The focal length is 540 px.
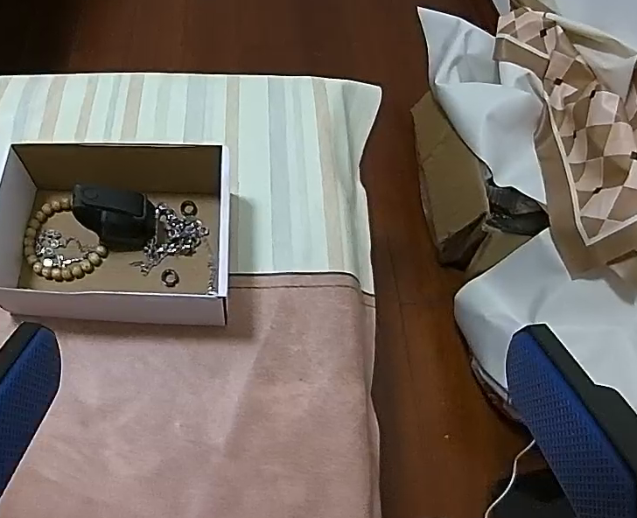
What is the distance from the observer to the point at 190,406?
1.233 feet

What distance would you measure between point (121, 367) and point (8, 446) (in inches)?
12.49

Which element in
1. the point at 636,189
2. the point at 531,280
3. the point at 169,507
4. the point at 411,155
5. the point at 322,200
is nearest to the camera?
the point at 169,507

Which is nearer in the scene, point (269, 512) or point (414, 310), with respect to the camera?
point (269, 512)

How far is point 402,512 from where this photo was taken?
765 mm

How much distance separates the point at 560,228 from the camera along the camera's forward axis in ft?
2.362

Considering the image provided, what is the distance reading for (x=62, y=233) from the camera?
0.410 meters

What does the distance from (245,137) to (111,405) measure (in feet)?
0.841

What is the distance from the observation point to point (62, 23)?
1.053 meters

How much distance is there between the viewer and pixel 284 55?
43.06 inches

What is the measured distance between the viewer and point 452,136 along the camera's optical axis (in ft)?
2.737

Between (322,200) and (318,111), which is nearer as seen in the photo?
(322,200)

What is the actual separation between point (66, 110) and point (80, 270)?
0.170m

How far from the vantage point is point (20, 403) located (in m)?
0.085

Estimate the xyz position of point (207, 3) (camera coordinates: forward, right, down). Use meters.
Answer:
(1.130, -0.254, -0.585)

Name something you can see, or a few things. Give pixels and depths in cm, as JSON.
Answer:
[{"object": "open white box", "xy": [111, 303], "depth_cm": 34.7}]

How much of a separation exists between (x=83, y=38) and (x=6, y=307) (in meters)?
0.908

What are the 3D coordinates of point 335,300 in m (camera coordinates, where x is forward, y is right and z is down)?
(0.423, 0.013, 0.033)
